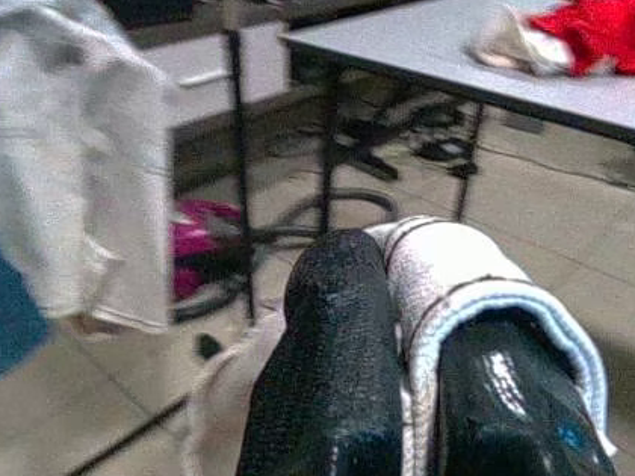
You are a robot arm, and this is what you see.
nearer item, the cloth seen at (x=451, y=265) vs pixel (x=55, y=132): cloth seen at (x=451, y=265)
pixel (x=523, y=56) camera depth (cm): 81.0
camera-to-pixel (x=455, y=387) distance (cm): 6.2
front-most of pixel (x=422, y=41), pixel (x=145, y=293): pixel (x=145, y=293)
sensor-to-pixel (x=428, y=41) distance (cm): 93.2
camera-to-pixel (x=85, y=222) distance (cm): 71.3
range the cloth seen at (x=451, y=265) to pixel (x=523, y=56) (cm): 81.9
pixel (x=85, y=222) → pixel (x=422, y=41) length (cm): 55.9
